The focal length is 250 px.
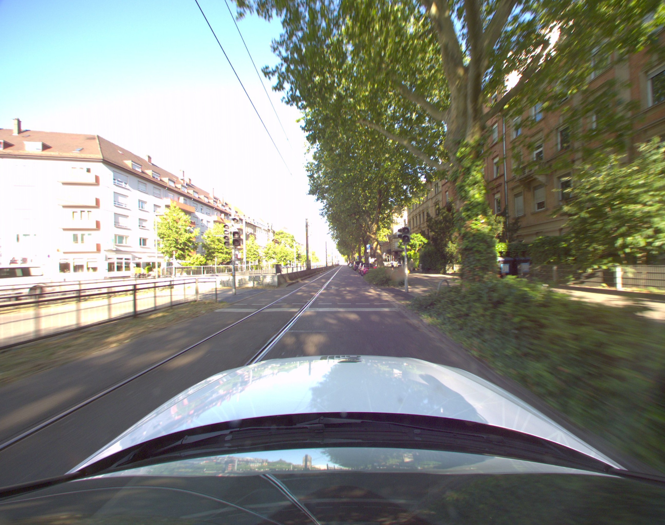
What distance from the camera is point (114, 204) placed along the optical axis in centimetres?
3397

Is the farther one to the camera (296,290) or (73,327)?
(296,290)

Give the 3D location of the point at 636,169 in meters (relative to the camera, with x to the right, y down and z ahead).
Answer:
(9.77, -2.94, 8.12)

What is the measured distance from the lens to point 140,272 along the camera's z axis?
125 ft

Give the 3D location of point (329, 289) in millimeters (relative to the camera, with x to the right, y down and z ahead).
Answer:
(-404, 1532, 13826)

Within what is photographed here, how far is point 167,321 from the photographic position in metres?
6.00

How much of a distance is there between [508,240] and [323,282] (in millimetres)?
15220

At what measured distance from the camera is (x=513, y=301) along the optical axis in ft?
13.2

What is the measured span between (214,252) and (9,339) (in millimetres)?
41499

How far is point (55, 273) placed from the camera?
1529 centimetres

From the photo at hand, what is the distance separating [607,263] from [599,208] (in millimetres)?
2142

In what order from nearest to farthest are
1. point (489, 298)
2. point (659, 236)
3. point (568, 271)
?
point (489, 298), point (659, 236), point (568, 271)

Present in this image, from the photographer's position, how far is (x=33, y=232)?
101 ft

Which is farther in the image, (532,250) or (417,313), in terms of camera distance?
(532,250)

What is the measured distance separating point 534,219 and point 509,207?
3.30m

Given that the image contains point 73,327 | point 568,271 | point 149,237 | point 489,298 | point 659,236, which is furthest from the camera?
point 149,237

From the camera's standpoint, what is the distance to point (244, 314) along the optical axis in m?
6.87

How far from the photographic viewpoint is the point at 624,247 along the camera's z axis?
996cm

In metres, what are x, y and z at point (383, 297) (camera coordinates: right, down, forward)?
(1.91, 1.46, 10.16)

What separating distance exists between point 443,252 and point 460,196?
17263 mm

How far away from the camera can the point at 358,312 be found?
7.01m

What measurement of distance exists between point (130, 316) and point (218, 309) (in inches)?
83.4

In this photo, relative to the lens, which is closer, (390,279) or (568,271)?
(568,271)
